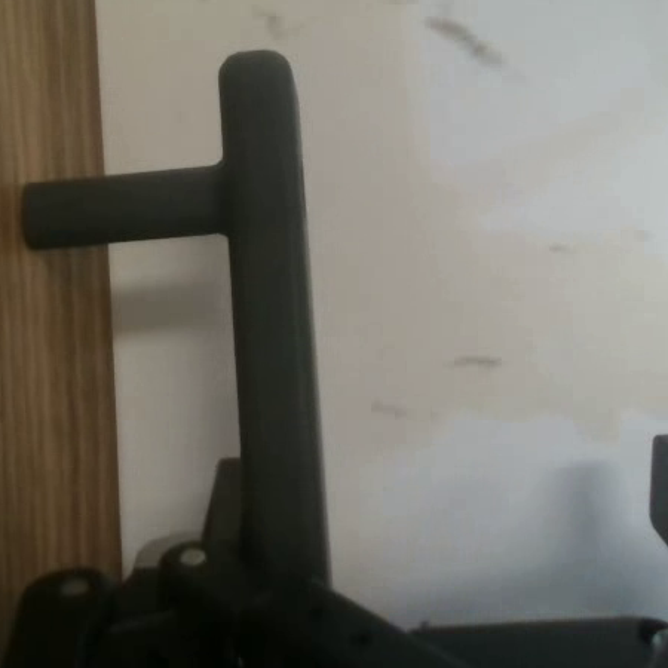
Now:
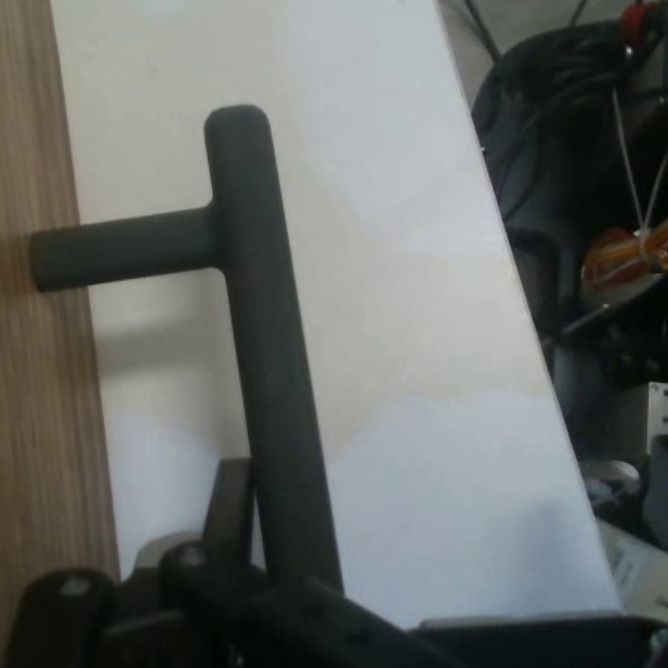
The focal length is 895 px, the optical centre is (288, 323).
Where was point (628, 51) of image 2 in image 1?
out of view
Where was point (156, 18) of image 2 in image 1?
out of view
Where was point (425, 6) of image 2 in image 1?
out of view
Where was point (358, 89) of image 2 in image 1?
out of view
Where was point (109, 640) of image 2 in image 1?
on the gripper
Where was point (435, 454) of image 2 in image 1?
out of view
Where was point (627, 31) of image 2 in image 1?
out of view
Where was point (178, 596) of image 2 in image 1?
on the gripper
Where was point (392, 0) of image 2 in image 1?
out of view
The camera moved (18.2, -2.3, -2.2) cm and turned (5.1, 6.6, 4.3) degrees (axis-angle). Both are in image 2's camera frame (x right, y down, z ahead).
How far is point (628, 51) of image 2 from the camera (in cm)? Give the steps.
In image 1: out of view, so can't triangulate
Depth ≈ 61.6 cm
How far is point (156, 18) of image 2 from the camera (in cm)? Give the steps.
In image 1: out of view, so can't triangulate
Depth ≈ 27.8 cm
